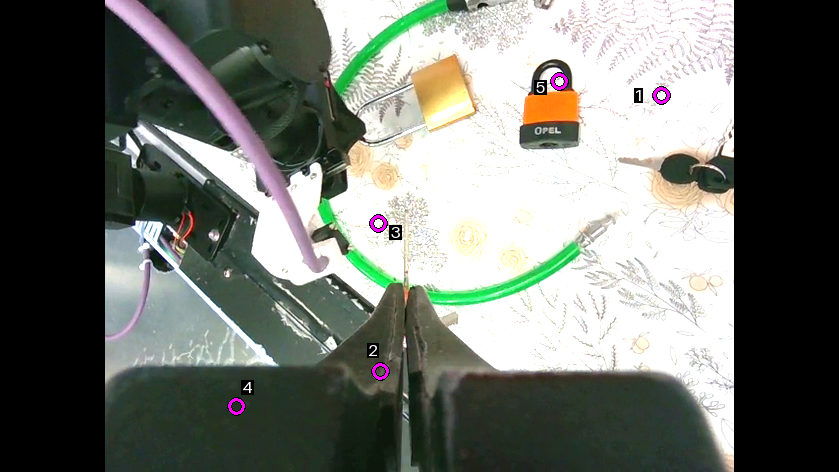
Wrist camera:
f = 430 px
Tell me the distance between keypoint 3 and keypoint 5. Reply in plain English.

Roughly 208 mm.

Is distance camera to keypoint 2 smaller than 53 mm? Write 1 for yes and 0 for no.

0

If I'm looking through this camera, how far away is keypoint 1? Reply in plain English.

Keypoint 1 sits about 327 mm away.

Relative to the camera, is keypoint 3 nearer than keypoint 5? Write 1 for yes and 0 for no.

0

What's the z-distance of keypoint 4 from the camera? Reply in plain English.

The depth is 32 mm.

